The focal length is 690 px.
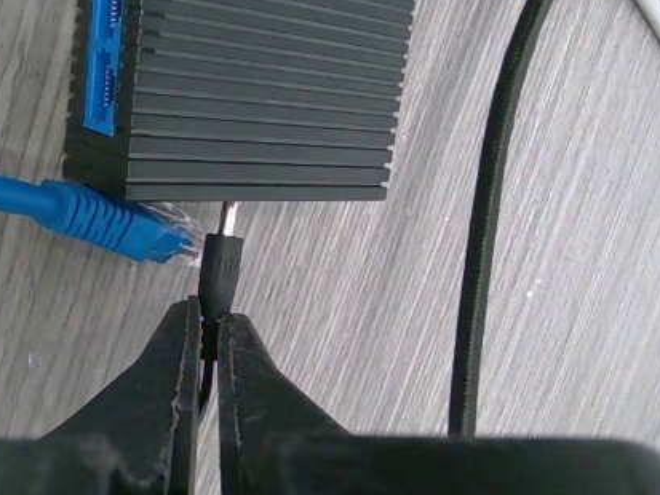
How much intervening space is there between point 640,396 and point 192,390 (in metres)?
0.328

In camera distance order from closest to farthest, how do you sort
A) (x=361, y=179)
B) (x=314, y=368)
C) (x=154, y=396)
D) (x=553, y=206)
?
(x=154, y=396) < (x=361, y=179) < (x=314, y=368) < (x=553, y=206)

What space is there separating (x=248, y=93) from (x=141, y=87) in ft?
0.073

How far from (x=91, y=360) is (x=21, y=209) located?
45 millimetres

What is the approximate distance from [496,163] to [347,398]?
0.278 feet

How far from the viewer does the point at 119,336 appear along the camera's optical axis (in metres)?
0.153

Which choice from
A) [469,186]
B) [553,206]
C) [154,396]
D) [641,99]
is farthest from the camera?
[641,99]

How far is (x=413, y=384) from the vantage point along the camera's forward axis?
0.237m

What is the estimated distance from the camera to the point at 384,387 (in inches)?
8.93

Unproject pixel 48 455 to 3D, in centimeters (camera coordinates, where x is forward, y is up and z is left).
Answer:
(3.2, -1.0, 1.4)

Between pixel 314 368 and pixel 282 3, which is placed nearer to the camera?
pixel 282 3

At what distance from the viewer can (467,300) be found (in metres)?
0.176

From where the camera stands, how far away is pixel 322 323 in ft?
0.650

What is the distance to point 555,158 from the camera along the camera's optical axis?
0.255m

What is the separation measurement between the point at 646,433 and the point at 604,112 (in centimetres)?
20.2

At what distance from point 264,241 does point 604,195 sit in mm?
166

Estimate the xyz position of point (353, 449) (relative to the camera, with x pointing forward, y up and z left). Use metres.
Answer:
(0.035, -0.010, -0.001)

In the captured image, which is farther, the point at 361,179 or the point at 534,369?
the point at 534,369

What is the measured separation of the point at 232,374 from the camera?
0.100 metres

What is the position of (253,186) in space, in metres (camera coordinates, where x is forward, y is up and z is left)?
(0.134, 0.012, 0.015)

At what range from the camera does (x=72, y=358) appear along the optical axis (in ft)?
0.481

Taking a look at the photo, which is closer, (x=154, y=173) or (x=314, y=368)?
(x=154, y=173)

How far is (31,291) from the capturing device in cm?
13.6
